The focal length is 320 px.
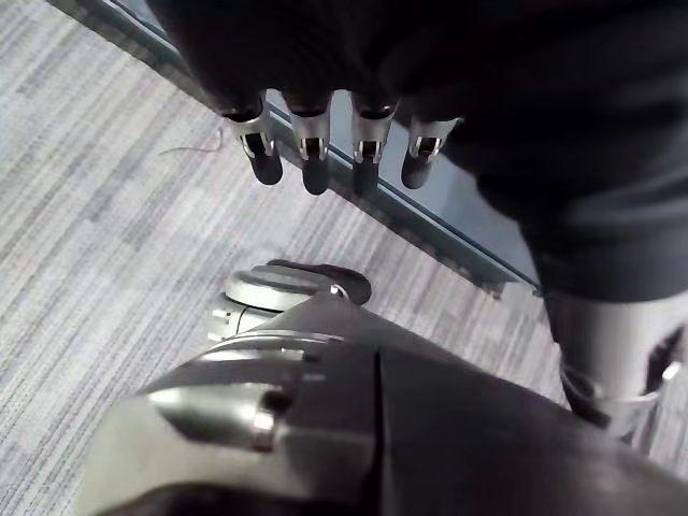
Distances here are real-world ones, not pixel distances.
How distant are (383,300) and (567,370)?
495 mm

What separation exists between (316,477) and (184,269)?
52.7 centimetres

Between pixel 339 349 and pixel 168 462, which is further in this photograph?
pixel 339 349

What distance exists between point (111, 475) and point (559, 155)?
0.138 meters

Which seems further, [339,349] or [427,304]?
[427,304]

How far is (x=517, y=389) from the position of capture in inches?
4.43

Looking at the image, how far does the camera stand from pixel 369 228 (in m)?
0.610

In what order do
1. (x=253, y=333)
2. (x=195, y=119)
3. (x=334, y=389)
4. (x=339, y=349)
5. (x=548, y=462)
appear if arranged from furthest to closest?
1. (x=195, y=119)
2. (x=253, y=333)
3. (x=339, y=349)
4. (x=334, y=389)
5. (x=548, y=462)

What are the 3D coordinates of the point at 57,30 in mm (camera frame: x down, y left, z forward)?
(-391, 488, 526)

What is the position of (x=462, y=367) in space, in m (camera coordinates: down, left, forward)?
(0.039, -0.043, 0.130)

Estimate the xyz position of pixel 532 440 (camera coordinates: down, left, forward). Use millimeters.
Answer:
(46, -48, 88)

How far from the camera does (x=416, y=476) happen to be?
0.251 ft

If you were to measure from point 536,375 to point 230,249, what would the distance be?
24.76 inches

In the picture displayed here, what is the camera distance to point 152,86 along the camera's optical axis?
551 mm

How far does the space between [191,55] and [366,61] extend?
0.139 feet

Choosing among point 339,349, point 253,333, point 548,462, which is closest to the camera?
point 548,462

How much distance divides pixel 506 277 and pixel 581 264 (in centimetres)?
50.2

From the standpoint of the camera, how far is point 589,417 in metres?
0.108

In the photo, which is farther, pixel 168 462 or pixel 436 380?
pixel 436 380

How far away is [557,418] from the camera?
99 millimetres

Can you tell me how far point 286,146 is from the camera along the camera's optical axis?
59.1 centimetres

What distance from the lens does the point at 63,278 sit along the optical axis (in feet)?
1.611

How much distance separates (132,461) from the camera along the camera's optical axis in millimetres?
91
